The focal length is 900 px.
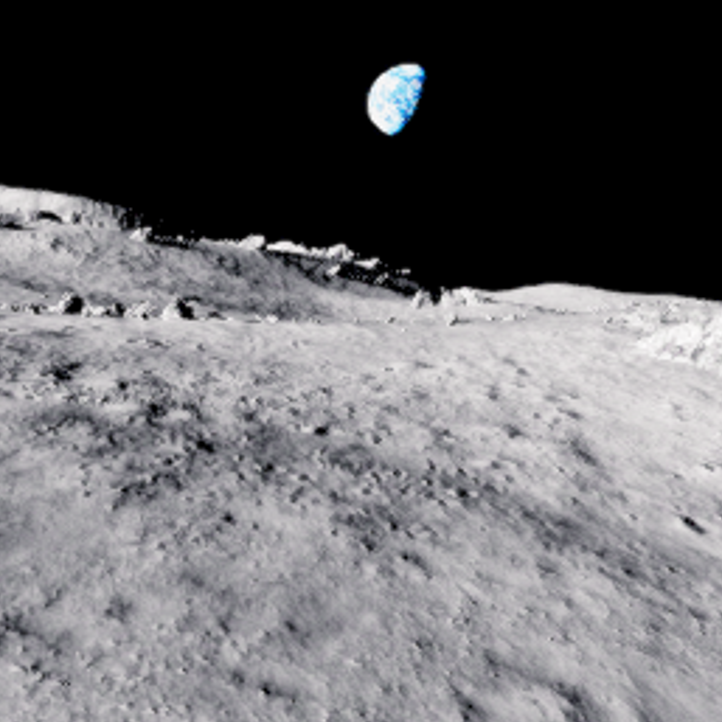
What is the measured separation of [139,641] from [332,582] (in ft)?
9.11

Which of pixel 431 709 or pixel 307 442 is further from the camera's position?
pixel 307 442

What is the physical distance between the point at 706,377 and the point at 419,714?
67.6ft

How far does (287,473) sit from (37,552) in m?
5.33

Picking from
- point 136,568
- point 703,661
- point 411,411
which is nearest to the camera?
point 703,661

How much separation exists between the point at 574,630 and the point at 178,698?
484cm

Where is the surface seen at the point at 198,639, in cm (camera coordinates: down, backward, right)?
(284, -1077, -159)

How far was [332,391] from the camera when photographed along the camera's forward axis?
2606 centimetres

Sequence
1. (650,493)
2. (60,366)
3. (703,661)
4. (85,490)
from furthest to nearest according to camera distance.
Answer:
1. (60,366)
2. (650,493)
3. (85,490)
4. (703,661)

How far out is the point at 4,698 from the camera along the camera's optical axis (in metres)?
9.39

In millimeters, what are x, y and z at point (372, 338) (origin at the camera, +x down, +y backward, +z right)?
(-1093, -38359, 726)

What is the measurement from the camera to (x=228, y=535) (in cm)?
1383

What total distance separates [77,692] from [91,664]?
1.68 ft

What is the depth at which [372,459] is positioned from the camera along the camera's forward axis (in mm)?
18568

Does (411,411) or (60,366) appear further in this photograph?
(60,366)

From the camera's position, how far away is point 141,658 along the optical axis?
33.7ft

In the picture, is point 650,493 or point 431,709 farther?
point 650,493

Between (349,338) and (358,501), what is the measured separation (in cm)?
2284

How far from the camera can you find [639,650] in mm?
11327

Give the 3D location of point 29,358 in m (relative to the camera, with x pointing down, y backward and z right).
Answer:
(-0.37, -28.40, -9.21)

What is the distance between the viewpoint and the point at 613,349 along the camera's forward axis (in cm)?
3246

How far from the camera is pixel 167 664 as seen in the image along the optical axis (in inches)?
402

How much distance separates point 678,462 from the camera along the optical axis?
19492mm
